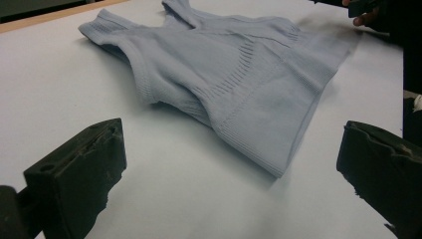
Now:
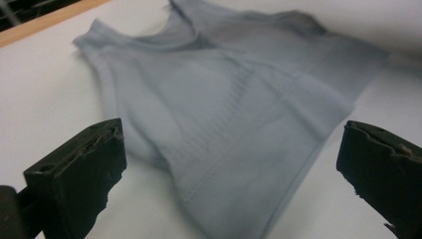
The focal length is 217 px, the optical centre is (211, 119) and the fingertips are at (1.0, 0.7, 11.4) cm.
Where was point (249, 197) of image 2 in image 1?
[272, 128]
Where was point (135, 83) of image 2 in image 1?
[157, 48]
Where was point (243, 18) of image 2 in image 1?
[231, 20]
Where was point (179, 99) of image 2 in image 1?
[199, 59]
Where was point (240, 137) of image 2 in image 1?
[256, 86]
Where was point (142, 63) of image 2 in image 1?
[159, 36]
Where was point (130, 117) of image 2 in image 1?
[159, 69]
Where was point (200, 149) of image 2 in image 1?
[226, 92]
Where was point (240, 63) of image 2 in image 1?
[245, 36]
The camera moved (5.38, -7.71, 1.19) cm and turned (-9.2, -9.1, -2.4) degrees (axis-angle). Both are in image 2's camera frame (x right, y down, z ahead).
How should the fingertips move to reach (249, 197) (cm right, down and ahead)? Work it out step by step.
In image 1: (272, 128)
Lens distortion: small
Corrected for the turn = (272, 128) rotated by (9.2, 9.1, 2.4) degrees = (312, 96)
Shift in y = 96 - 197 = -101 px
Pixels from centre = 96 - 119 = -23 px
Depth = (focal length * move down - pixels from centre * move ahead) / shift = (217 * (-7.71) - (-23) * 1.19) / (-101) = (-1673.07 - (-27.37)) / (-101) = -1645.7 / (-101) = 16.3 cm
Right of the camera = (x - centre x) * depth / focal length = (249 - 211) * 16.3 / 217 = 2.9 cm
Down from the camera = (y - centre y) * depth / focal length = (197 - 119) * 16.3 / 217 = 5.9 cm
Offset = (right, down, depth) - fingertips = (2.9, 5.9, 16.3) - (1.0, 0.7, 11.4) = (1.9, 5.2, 4.9) cm
Would closing now pinch that exact spot? no
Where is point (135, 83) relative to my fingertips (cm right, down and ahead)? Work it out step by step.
In image 1: (157, 48)
Lens distortion: small
Corrected for the turn = (157, 48) rotated by (9.2, 9.1, 2.4) degrees = (194, 8)
Shift in y = 8 - 83 = -75 px
Pixels from centre = 8 - 119 = -111 px
Depth = (focal length * move down - pixels from centre * move ahead) / shift = (217 * (-7.71) - (-111) * 1.19) / (-75) = (-1673.07 - (-132.09)) / (-75) = -1540.98 / (-75) = 20.5 cm
Right of the camera = (x - centre x) * depth / focal length = (135 - 211) * 20.5 / 217 = -7.2 cm
Down from the camera = (y - centre y) * depth / focal length = (83 - 119) * 20.5 / 217 = -3.4 cm
Offset = (right, down, depth) - fingertips = (-7.2, -3.4, 20.5) - (1.0, 0.7, 11.4) = (-8.2, -4.1, 9.1) cm
Would closing now pinch that exact spot? no
